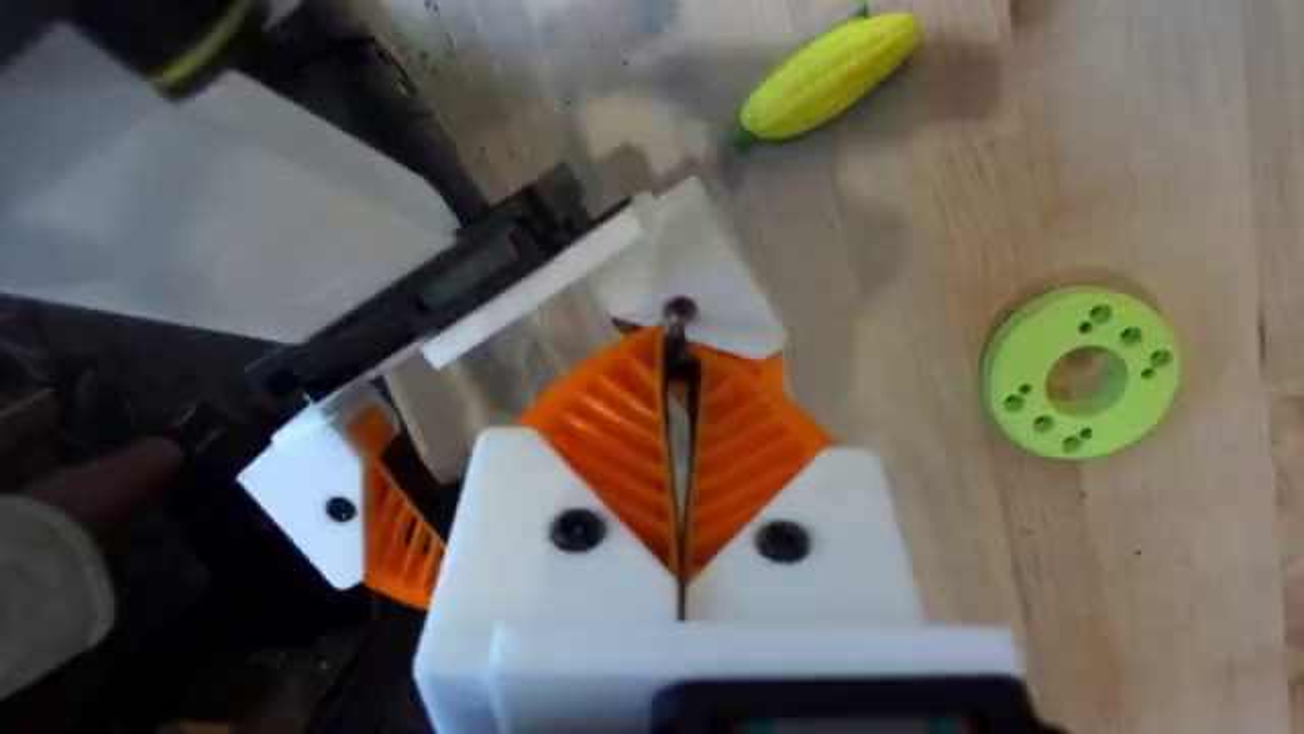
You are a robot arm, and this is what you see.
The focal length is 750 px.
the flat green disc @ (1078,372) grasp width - 9.0 cm
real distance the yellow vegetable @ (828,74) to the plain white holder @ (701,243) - 15.8 cm
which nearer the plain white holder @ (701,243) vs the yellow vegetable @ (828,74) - the plain white holder
